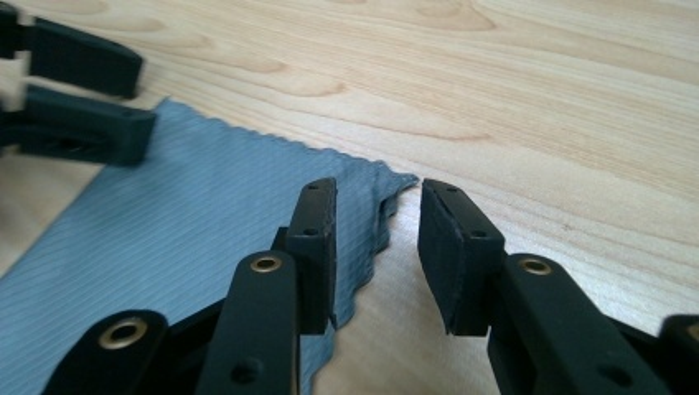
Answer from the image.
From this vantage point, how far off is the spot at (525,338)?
0.06 m.

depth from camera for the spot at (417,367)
0.10 m.

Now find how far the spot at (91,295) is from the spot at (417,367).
0.12 m.

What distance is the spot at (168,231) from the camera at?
0.14 m.

